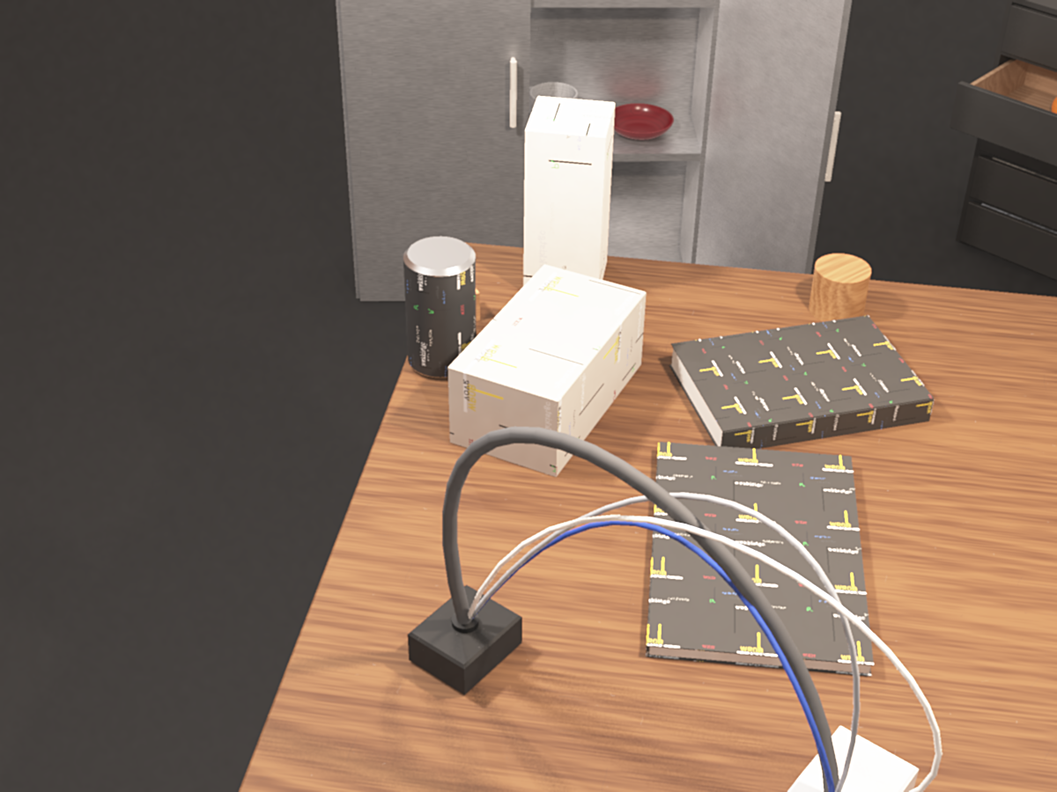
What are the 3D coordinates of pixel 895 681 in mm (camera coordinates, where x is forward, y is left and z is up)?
(1103, -274, -213)

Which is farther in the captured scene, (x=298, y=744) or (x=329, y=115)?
(x=329, y=115)

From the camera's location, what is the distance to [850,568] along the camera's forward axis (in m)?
1.182

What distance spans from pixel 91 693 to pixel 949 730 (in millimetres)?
1354

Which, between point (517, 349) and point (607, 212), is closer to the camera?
point (517, 349)

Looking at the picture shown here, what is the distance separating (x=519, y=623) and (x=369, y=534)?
17.9 centimetres

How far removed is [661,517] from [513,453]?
0.149 metres

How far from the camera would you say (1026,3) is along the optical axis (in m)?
2.725

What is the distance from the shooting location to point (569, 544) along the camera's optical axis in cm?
122.0

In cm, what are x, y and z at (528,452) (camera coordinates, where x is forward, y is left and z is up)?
(128.6, 0.0, -4.9)

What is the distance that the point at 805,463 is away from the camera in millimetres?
1287

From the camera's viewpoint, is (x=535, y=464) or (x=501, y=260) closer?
(x=535, y=464)

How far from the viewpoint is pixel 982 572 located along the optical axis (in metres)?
1.199

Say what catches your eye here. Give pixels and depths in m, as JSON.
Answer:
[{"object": "cylinder", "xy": [839, 287], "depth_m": 1.456}, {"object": "can", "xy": [439, 303], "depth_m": 1.345}]

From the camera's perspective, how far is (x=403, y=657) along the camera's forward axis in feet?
3.663

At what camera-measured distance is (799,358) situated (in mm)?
1390

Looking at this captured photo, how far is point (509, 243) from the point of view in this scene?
277.9 cm

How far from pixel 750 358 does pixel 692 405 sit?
2.87 inches
